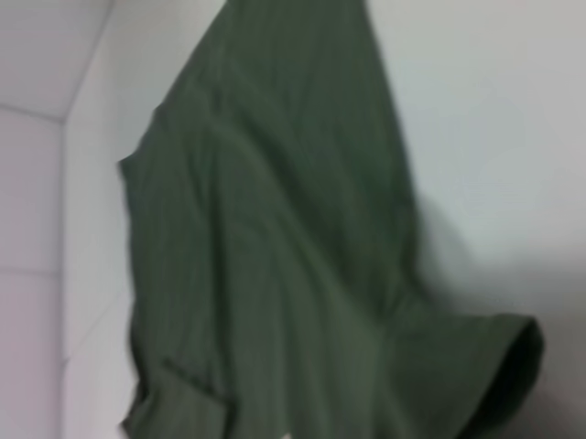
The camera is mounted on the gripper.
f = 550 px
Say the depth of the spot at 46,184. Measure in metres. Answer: Depth: 1.218 m.
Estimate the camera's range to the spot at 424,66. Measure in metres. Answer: 0.360 m, roughly.
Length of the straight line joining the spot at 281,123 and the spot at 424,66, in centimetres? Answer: It's about 16.8 cm.
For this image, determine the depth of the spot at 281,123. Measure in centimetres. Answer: 49.6 cm or so.
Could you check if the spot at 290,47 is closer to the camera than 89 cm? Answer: Yep
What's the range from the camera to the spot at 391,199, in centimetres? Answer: I'd say 36.3 cm.
